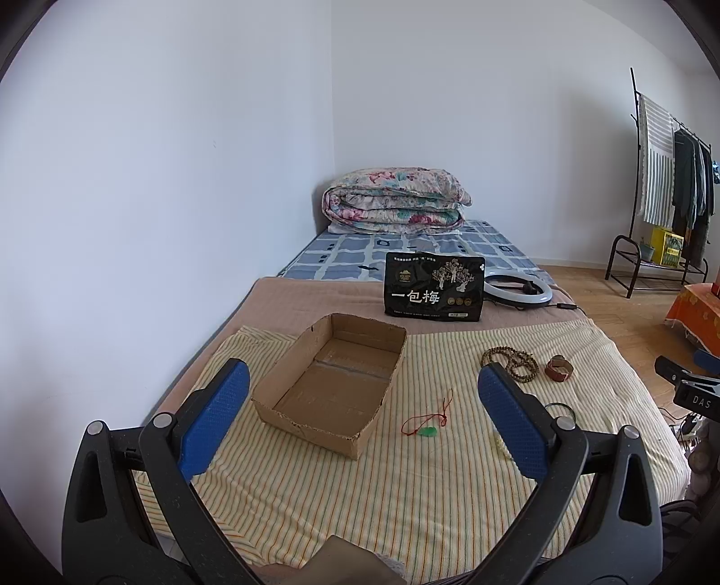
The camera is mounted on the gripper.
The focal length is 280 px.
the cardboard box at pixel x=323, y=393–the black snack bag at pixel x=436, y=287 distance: 13.8 in
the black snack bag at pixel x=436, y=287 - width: 5.9 in
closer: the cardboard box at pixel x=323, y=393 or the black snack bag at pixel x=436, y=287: the cardboard box
